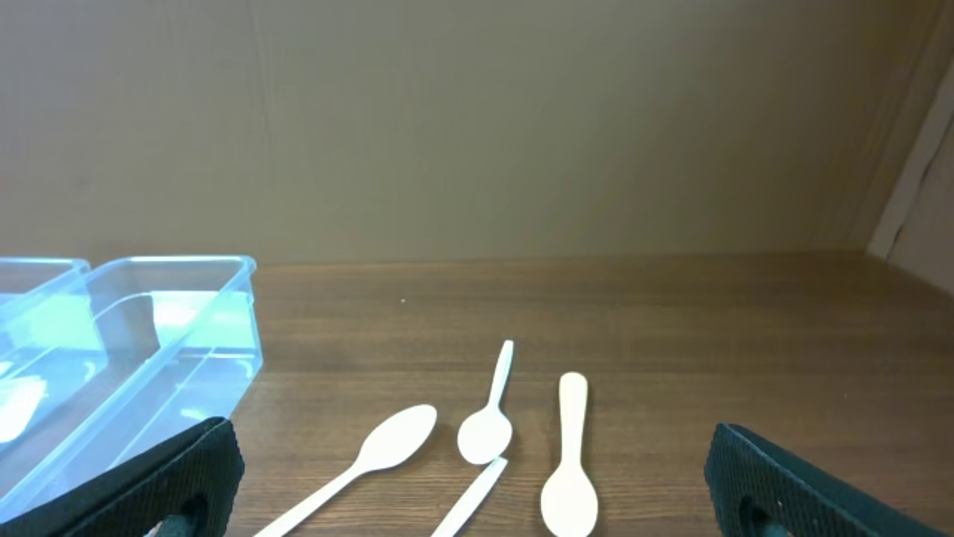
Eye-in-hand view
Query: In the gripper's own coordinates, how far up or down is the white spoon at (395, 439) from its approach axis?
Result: Move the gripper 184 mm down.
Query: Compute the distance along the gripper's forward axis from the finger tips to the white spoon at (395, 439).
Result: 191 mm from the fingertips.
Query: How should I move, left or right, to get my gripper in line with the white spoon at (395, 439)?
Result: left
